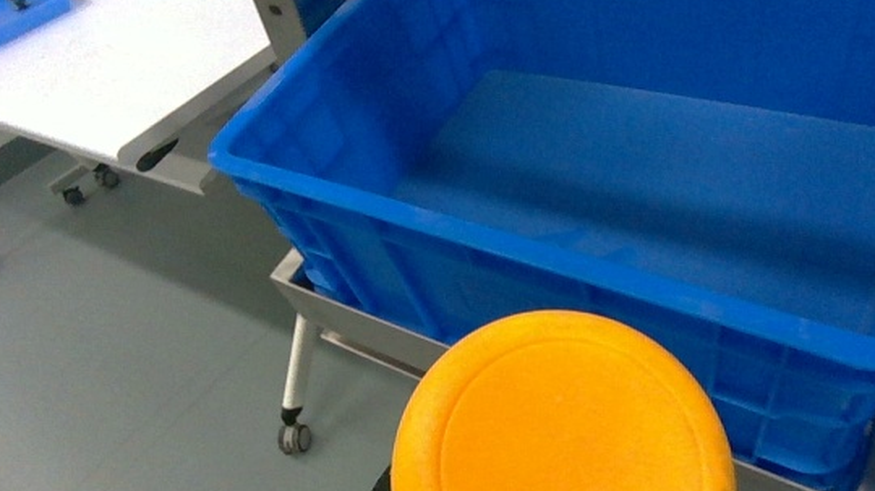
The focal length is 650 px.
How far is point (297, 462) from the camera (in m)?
1.34
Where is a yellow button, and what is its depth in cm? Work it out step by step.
Pixel: (564, 483)
Endpoints: (391, 487), (736, 487)
Span in pixels = 736 − 391 = 345 px
Actual span ≈ 3.9 cm
Distance from the camera = focal length × actual span / span in pixels = 650 × 3.9 / 345 = 7.3 cm
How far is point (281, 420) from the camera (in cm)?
142.1
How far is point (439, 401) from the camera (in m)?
0.07
